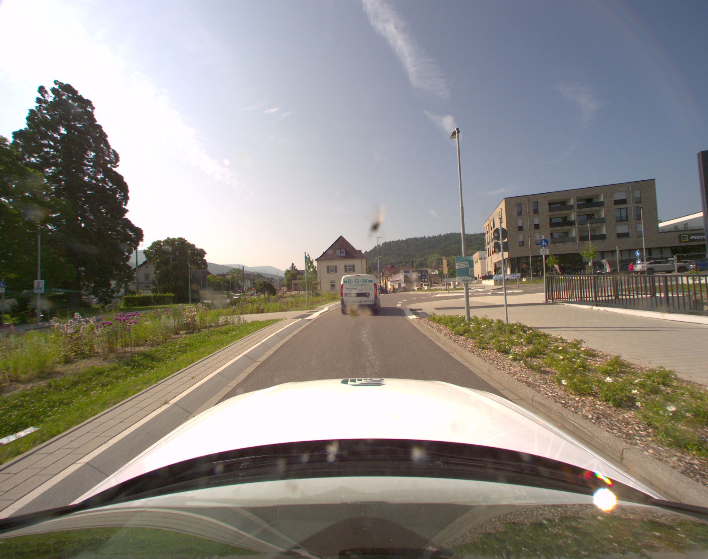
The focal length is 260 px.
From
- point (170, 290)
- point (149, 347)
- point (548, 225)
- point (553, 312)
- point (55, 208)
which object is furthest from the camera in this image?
point (548, 225)

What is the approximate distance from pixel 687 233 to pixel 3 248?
8827 centimetres

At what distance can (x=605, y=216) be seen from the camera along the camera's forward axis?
162ft

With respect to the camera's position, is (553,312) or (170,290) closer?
(553,312)

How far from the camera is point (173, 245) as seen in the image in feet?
253

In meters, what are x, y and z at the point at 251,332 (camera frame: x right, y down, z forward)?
(-3.04, 1.51, 7.46)

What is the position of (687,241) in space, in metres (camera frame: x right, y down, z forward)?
(56.70, -6.29, 45.79)

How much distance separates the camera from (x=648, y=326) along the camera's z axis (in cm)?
698

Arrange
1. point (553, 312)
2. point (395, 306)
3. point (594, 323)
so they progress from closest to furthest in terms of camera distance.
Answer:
point (594, 323)
point (553, 312)
point (395, 306)

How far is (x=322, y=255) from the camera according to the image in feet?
208

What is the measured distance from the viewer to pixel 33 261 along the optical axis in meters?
21.9

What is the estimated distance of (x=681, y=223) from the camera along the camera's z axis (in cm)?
5144

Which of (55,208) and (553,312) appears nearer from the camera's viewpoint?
(553,312)

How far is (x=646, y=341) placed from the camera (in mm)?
5788

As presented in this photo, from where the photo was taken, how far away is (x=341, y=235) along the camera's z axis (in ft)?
219

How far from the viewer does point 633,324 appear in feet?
24.0

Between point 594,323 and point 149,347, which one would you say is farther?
point 594,323

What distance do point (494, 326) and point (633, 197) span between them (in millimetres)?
63577

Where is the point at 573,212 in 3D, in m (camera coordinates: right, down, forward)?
(41.46, -12.41, 51.14)

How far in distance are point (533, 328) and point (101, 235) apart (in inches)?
1863

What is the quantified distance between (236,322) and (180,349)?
425cm

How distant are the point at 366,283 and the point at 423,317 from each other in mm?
2911

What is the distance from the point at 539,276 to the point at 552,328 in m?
49.6
